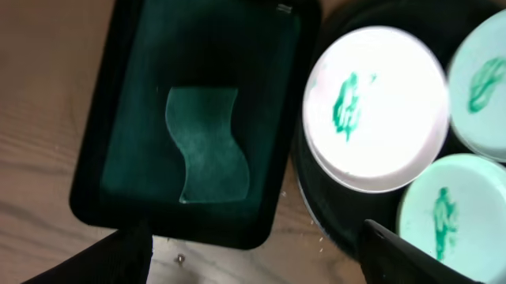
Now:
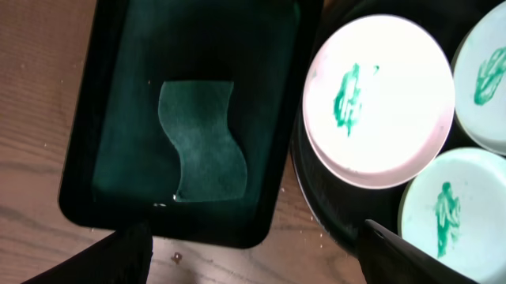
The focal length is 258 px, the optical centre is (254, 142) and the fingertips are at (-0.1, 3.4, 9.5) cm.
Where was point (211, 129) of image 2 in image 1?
[216, 133]
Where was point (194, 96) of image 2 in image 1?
[199, 102]
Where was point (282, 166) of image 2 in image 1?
[283, 170]
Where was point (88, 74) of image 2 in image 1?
[101, 81]
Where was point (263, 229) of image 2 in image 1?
[264, 231]
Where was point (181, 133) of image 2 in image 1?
[186, 137]
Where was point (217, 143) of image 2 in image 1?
[221, 147]
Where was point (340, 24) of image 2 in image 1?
[339, 34]
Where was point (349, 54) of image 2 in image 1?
[347, 63]
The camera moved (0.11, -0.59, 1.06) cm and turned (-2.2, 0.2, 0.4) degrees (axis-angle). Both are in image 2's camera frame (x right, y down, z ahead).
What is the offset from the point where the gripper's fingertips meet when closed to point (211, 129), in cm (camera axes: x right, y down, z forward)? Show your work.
Match in image 1: (216, 133)
Lens distortion: small
Corrected for the turn = (216, 133) rotated by (2.2, -0.2, -0.4) degrees = (215, 123)
Parallax in y = 123 - 129 = -6 px, too small to triangulate
Estimated depth ~ 24.7 cm
Right of the camera = (x - centre x) * depth / focal length = (211 - 254) * 24.7 / 258 = -4.1 cm
Down from the camera = (y - centre y) * depth / focal length = (129 - 142) * 24.7 / 258 = -1.2 cm
From the fingertips = (right, down, depth) - fingertips = (-4.1, -1.2, 24.7) - (-0.1, 3.4, 9.5) = (-4.0, -4.6, 15.2) cm
Between the fingers? no
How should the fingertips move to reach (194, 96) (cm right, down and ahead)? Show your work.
Match in image 1: (199, 102)
Lens distortion: small
Corrected for the turn = (199, 102) rotated by (2.2, -0.2, -0.4) degrees = (197, 92)
Parallax in y = 92 - 96 = -4 px, too small to triangulate
Estimated depth ~ 23.5 cm
Right of the camera = (x - centre x) * depth / focal length = (194 - 254) * 23.5 / 258 = -5.5 cm
Down from the camera = (y - centre y) * depth / focal length = (96 - 142) * 23.5 / 258 = -4.2 cm
From the fingertips = (right, down, depth) - fingertips = (-5.5, -4.2, 23.5) - (-0.1, 3.4, 9.5) = (-5.4, -7.6, 14.0) cm
Between the fingers? no
